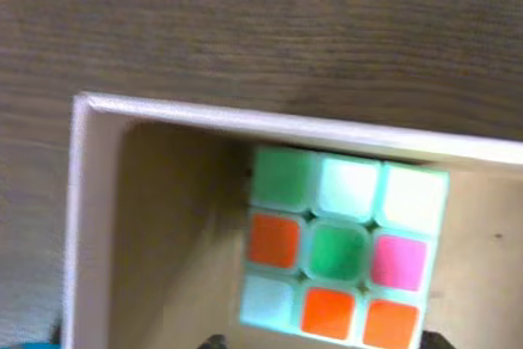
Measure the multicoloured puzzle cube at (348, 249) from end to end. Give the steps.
True span ≈ 5.6 cm
Opposite edges: (248, 232), (433, 265)
Span in pixels = √((433 − 248)² + (265 − 232)²) = 188 px
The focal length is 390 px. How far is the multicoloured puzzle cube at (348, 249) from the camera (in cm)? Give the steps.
Distance from the camera = focal length × true span ÷ span in pixels = 390 × 5.6 ÷ 188 = 11.6 cm
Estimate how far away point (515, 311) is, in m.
0.166
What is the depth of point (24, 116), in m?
0.190
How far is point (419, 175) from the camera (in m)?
0.108
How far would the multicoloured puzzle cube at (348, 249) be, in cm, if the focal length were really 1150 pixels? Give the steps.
Distance from the camera = focal length × true span ÷ span in pixels = 1150 × 5.6 ÷ 188 = 34.3 cm
